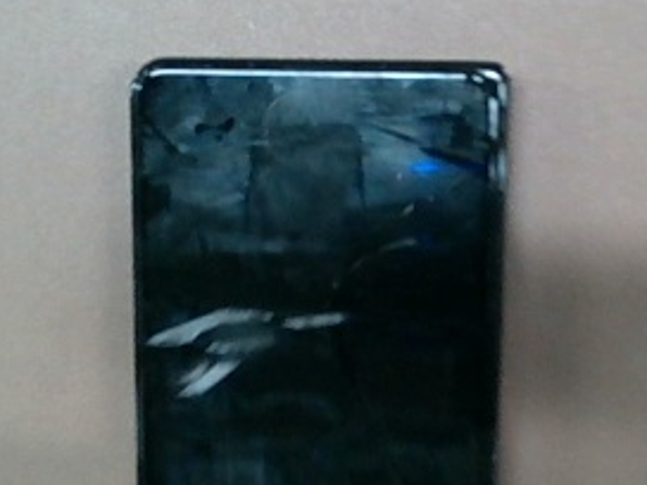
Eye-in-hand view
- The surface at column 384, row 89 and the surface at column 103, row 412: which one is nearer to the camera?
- the surface at column 384, row 89
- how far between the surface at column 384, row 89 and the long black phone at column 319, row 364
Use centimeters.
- around 5.5 centimeters
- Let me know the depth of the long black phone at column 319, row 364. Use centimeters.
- around 18.2 centimeters
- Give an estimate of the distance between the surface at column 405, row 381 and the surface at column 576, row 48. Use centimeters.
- around 7.3 centimeters
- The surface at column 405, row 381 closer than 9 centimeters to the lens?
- no
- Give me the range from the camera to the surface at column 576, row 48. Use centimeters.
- around 17.4 centimeters
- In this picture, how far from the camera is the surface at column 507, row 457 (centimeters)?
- around 18.8 centimeters
